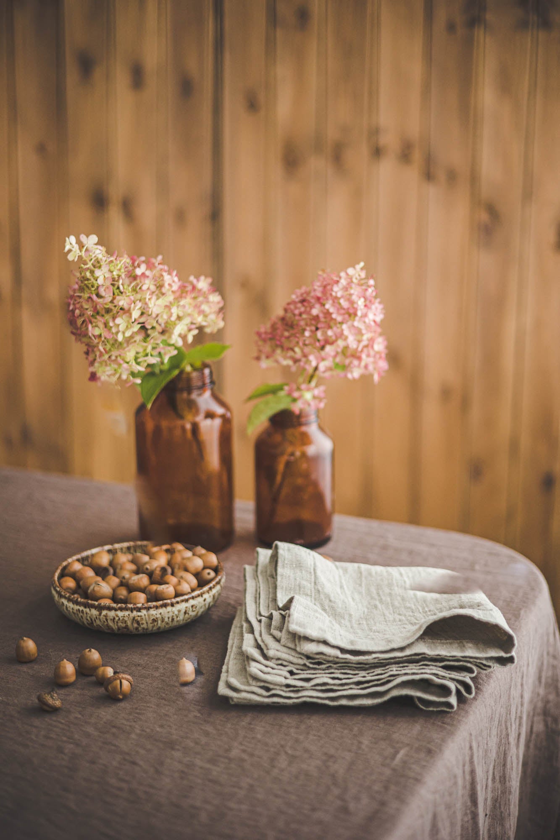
**Question:** Planning a pinch grasp: is the hydrangea flower cluster located at (134, 311) narrower than the 80 mm finger gap? Answer in JSON.
**Answer:** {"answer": false}

**Question:** size check: the bowl rim or the folded linen napkin located at (359, 633), which wins? Answer in JSON.
**Answer:** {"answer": "folded linen napkin"}

**Question:** longest dimension the speckled ceramic bowl located at (133, 612)
Answer in mm. Answer in JSON.
**Answer:** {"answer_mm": 133}

